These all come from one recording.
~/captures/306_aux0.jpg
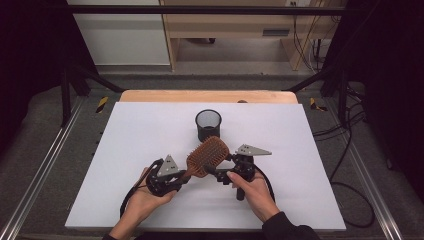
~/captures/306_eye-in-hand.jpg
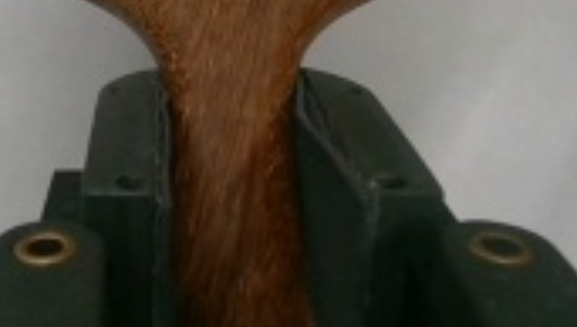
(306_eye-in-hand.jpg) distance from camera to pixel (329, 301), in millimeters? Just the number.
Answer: 82
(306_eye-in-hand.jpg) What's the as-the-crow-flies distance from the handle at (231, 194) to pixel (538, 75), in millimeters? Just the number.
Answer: 116
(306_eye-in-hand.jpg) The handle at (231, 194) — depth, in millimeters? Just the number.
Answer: 88
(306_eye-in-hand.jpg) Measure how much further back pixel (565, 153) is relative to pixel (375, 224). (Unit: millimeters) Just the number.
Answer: 102
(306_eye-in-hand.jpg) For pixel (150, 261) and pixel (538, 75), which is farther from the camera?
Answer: pixel (538, 75)
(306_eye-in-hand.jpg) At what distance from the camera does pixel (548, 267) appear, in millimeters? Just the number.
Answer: 70
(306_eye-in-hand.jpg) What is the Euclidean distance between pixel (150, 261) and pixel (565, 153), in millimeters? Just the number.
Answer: 126
